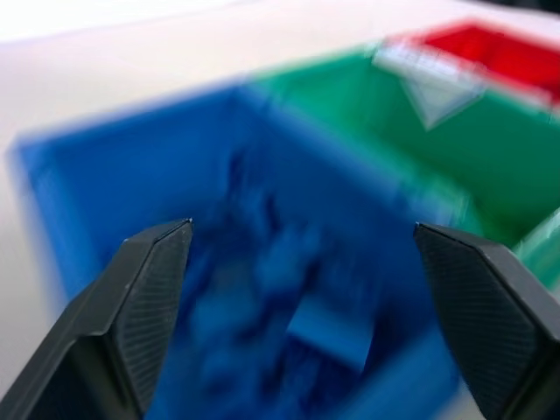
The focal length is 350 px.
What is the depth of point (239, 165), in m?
0.21
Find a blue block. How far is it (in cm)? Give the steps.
Location: (339, 336)
Opposite edges: (296, 312), (369, 349)
Apparent size = √((369 − 296)² + (349 − 312)²) = 82 px
True size ≈ 3.4 cm
Distance from the camera = focal length × true size / apparent size = 350 × 3.4 / 82 = 14.5 cm
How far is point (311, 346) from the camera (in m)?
0.15
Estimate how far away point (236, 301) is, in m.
0.17
